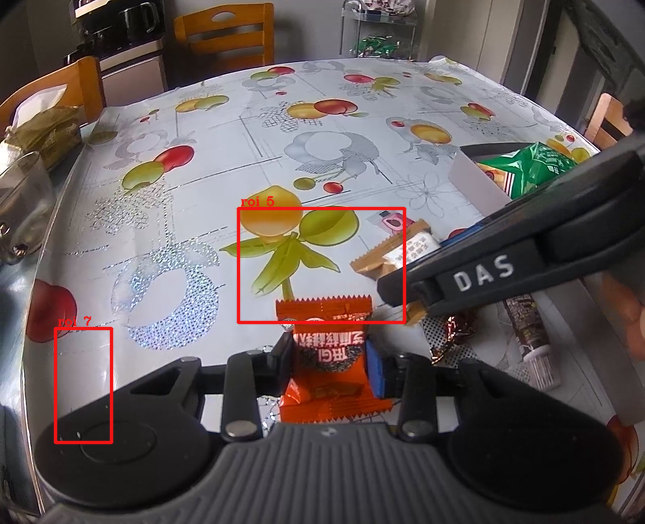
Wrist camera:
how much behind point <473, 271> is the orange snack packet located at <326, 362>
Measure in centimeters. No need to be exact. Approximately 7 cm
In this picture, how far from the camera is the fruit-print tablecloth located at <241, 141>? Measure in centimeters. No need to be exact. Approximately 31 cm
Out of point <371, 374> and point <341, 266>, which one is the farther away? Point <341, 266>
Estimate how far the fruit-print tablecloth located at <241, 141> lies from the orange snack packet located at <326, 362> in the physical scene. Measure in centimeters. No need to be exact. Approximately 28 cm
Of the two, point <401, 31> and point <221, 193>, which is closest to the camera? Point <221, 193>
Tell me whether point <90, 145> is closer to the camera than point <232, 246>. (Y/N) N
